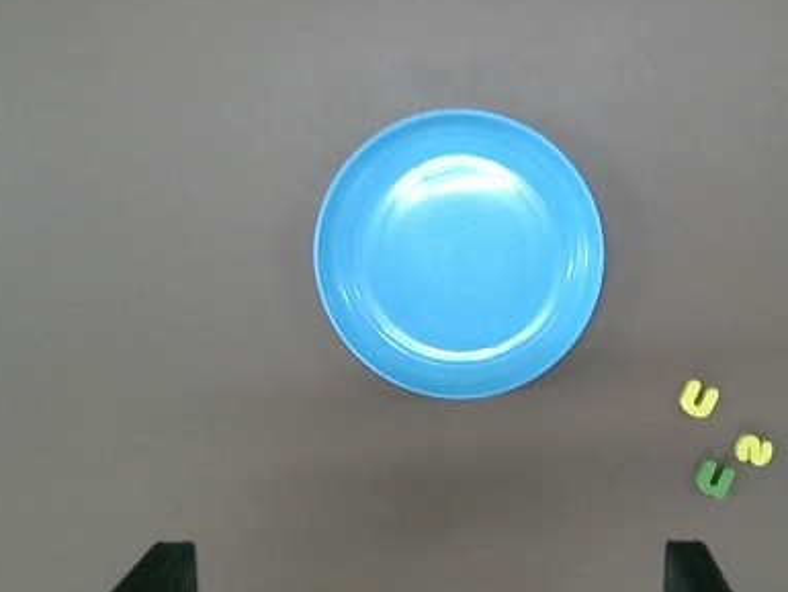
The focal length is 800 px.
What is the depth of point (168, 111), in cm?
56.0
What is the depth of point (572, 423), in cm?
57.6
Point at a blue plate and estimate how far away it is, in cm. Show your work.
Location: (461, 238)
Endpoints: (458, 111), (458, 398)
Apparent size = 398 - 111 = 287 px
True size ≈ 19.8 cm
Distance = focal length * true size / apparent size = 800 * 19.8 / 287 = 55.2 cm
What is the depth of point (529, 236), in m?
0.561
